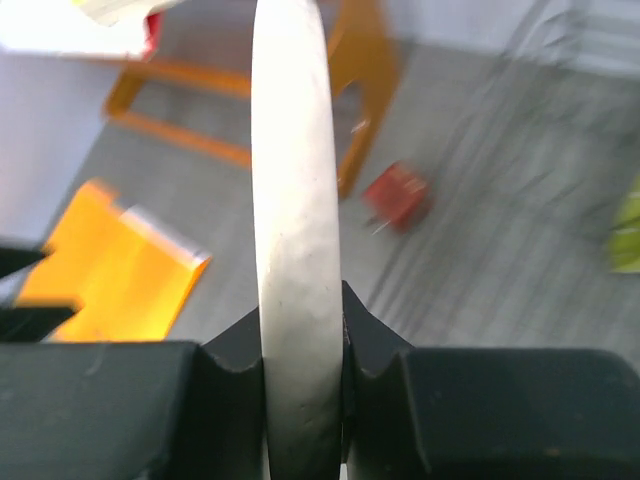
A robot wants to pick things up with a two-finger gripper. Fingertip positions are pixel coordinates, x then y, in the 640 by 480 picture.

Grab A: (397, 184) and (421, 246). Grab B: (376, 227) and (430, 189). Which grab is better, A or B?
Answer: B

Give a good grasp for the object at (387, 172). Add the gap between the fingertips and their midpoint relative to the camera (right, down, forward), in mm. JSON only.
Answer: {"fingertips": [[373, 228], [424, 177]], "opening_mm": 84, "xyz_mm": [91, -43, 462]}

